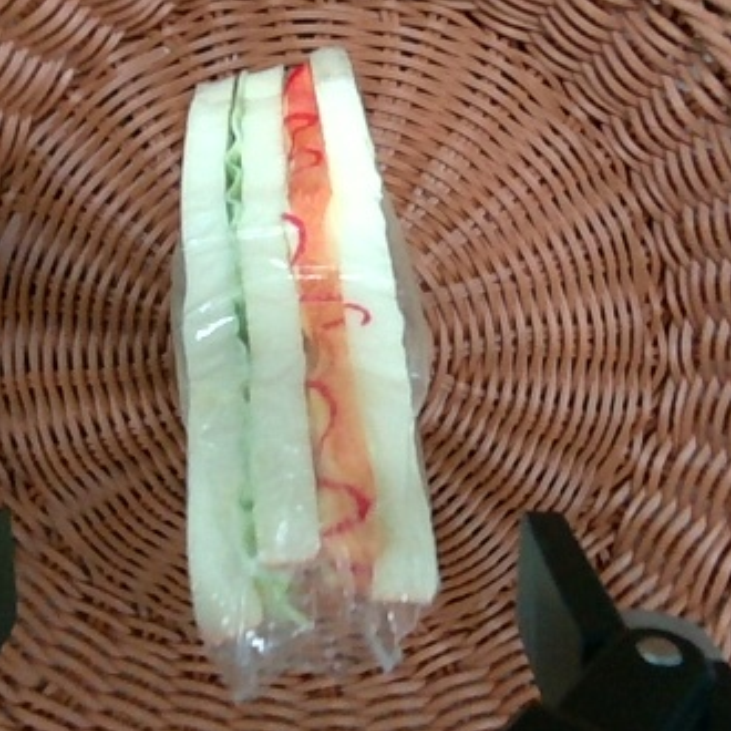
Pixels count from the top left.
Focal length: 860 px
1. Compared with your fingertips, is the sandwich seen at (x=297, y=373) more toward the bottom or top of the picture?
top
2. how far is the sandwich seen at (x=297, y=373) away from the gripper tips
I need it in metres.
0.030 meters
